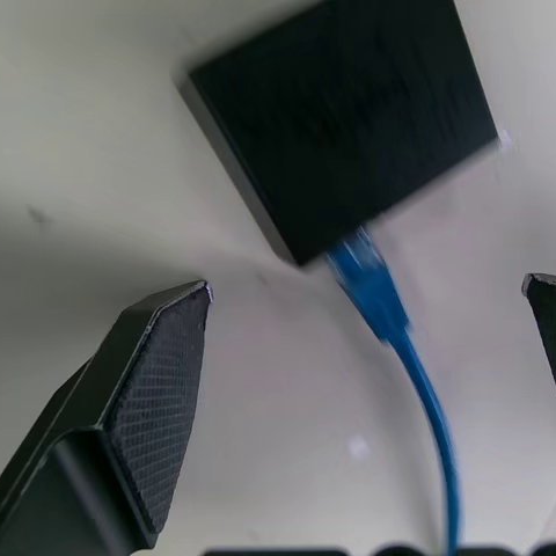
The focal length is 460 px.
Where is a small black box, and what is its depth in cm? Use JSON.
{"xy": [341, 117], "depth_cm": 8.7}
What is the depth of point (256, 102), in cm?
8.1
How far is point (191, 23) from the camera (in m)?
0.09
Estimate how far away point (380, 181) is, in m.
0.09
